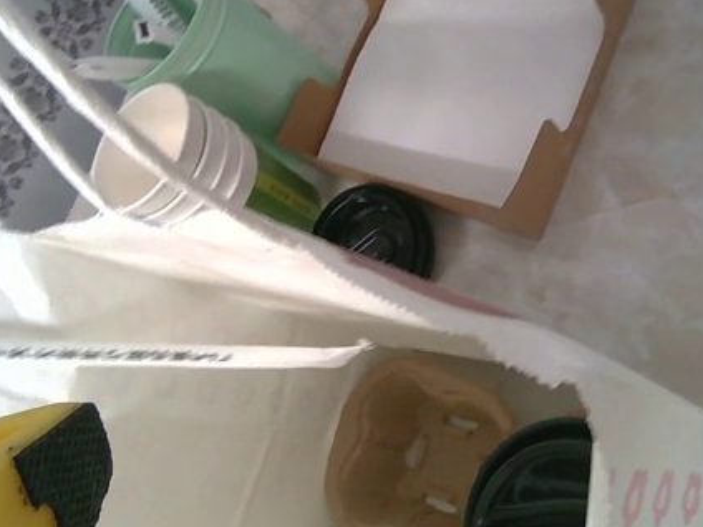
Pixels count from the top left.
Of the black lid at (536, 507) and the mint-green mug at (221, 50), which one is closer to the gripper's fingertips?
Answer: black lid
Measured from the camera's view, what's the offset of the mint-green mug at (221, 50) from the brown cardboard carrier at (420, 441) in left/right, up/down and forward/back? Give it in mm.
Answer: 137 to the left; 249 up; 51 forward
